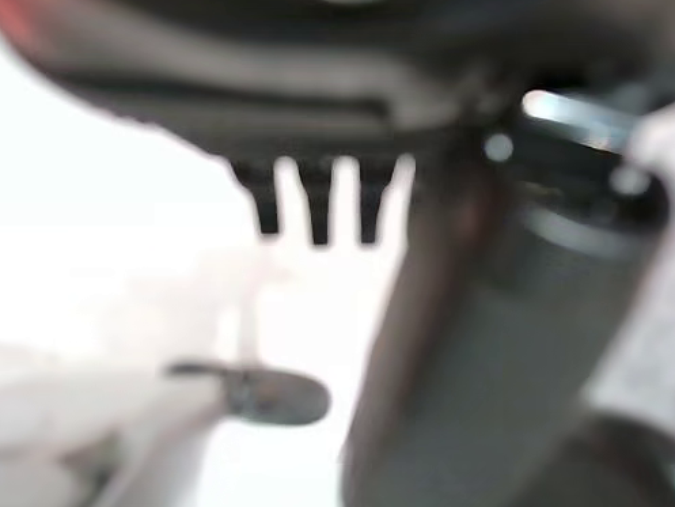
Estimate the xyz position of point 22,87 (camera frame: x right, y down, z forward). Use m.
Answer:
(-0.299, -0.156, 0.408)

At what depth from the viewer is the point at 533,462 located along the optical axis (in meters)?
0.069

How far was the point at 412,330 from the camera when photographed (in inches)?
2.61

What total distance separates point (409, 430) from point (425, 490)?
0.066ft

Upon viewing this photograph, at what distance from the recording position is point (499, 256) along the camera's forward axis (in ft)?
0.162

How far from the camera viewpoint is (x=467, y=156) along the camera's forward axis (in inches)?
2.24

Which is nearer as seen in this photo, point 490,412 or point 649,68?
point 649,68

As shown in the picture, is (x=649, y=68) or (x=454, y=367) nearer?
(x=649, y=68)

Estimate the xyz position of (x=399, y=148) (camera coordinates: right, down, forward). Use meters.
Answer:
(0.010, -0.017, 0.070)

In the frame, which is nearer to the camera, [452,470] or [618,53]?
[618,53]

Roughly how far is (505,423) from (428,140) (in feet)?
0.151

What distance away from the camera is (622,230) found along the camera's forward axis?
0.042 meters

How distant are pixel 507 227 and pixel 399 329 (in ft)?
0.095

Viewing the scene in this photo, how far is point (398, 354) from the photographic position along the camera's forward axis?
71 millimetres

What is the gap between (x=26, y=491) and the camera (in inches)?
5.13

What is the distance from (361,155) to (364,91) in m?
0.024

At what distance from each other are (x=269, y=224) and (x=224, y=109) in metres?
0.116

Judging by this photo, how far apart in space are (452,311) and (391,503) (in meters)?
0.056

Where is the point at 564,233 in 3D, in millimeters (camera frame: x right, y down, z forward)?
(25, -2, 44)

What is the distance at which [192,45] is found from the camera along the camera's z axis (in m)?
0.047

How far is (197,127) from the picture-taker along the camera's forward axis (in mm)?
62
